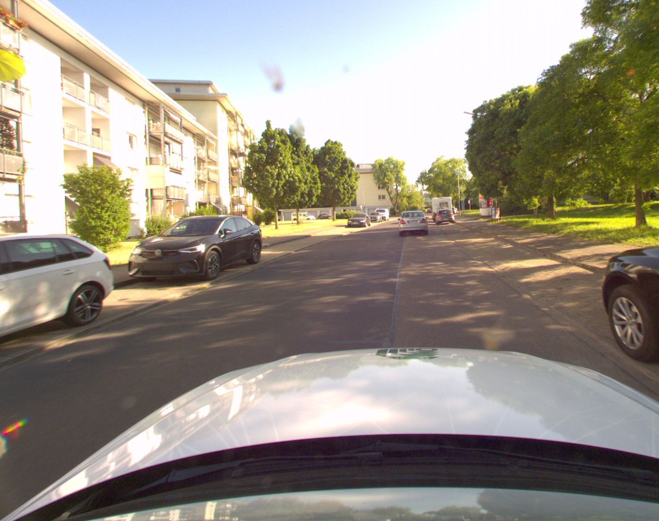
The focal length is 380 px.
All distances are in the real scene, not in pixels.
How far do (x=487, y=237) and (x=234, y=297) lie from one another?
13.7m

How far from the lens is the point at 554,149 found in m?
12.3

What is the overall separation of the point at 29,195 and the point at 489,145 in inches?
964

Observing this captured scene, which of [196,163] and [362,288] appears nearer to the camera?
[362,288]

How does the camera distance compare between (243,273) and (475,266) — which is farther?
(243,273)

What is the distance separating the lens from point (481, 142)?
20.3 m

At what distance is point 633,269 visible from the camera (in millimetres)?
3171

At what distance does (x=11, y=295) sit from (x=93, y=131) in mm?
29814

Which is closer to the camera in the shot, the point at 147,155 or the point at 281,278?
the point at 281,278

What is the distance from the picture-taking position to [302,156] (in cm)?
4420

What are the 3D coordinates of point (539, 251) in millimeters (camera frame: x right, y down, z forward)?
(6619, -192, 10883)

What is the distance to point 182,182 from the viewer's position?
130 feet

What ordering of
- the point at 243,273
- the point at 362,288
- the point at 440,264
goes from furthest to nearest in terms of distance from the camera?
the point at 243,273
the point at 440,264
the point at 362,288

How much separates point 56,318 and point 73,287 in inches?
17.5

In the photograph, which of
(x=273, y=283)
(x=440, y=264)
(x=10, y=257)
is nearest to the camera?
(x=10, y=257)

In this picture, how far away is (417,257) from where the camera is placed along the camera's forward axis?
1180 cm

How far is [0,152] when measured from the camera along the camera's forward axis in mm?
19033

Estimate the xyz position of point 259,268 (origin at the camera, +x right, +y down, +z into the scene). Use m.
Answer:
(-1.98, 0.19, 12.17)

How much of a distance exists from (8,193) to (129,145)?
47.1ft

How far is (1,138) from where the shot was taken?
19213 mm

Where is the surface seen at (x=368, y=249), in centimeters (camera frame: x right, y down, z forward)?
(170, -46, 1543)

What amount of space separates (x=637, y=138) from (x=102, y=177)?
66.5ft

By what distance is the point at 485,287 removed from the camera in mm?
7029
